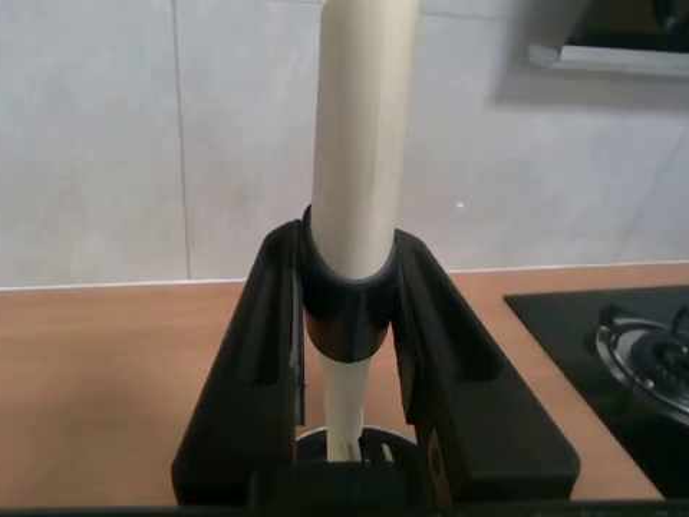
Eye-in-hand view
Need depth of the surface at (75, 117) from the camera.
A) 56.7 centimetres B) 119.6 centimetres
A) 56.7 centimetres
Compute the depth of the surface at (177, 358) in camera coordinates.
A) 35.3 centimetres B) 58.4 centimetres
B) 58.4 centimetres
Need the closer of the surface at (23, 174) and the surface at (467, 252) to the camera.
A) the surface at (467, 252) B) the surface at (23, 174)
B) the surface at (23, 174)
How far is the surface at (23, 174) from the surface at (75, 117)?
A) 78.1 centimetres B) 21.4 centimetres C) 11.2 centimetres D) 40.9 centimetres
C) 11.2 centimetres
